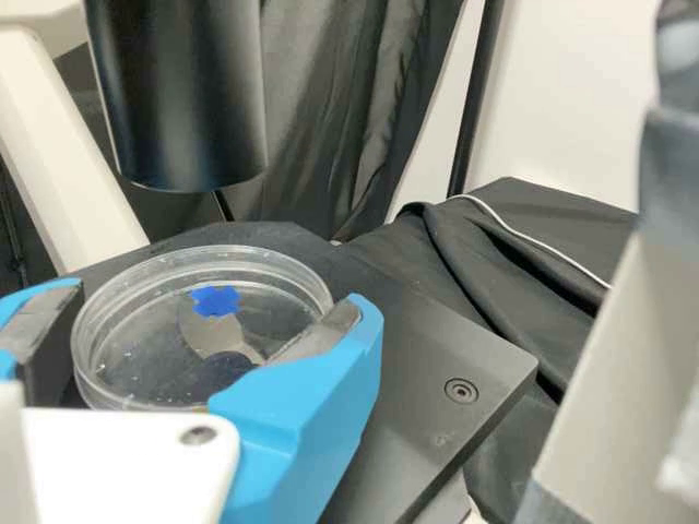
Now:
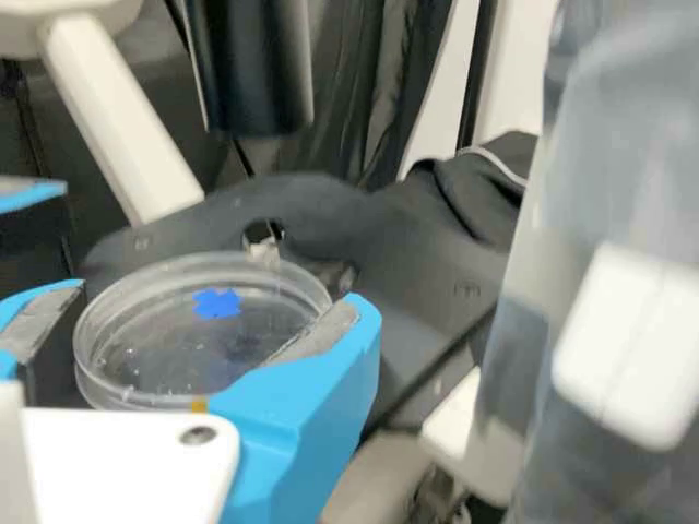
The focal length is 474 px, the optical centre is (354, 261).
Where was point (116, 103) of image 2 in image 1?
[48, 135]
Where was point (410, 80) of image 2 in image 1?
[402, 120]
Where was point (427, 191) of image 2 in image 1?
[415, 237]
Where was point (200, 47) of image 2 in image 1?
[110, 77]
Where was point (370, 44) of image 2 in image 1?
[364, 83]
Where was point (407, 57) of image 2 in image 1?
[401, 98]
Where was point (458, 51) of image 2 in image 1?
[451, 95]
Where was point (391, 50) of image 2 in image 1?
[384, 90]
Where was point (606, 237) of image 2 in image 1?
out of view
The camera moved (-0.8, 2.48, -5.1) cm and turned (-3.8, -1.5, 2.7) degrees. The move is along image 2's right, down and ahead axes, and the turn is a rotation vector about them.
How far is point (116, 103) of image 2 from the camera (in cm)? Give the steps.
Same point in image 1: (48, 135)
Lens distortion: small
With the camera's turn undone = (48, 135) rotated by (3.8, 1.5, -2.7) degrees = (53, 118)
Disparity in x = 53 - 116 = -63 px
Pixels from centre = 53 - 354 = -301 px
Depth = (focal length * move right - pixels from centre * move ahead) / disparity = (474 * (-0.8) - (-301) * (-5.1)) / (-63) = (-379.2 - 1535.1) / (-63) = -1914.3 / (-63) = 30.4 cm
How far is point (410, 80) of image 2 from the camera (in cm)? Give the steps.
Same point in image 1: (402, 120)
Lens distortion: small
With the camera's turn undone = (402, 120) rotated by (3.8, 1.5, -2.7) degrees = (408, 82)
Disparity in x = 408 - 410 = -2 px, too small to triangulate
Estimated depth ~ 125.7 cm
